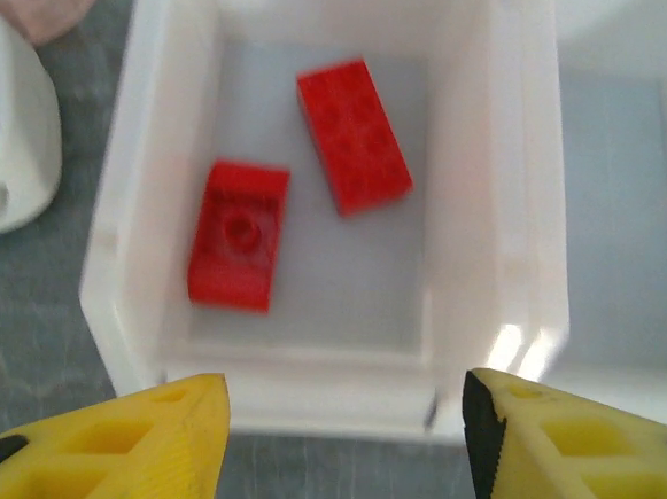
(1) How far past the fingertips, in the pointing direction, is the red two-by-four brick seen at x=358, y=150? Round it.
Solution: 11 centimeters
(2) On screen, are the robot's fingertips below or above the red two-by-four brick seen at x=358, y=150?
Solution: Below
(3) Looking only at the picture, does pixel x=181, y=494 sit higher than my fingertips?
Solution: No
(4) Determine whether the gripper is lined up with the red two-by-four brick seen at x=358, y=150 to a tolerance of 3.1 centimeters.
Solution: Yes
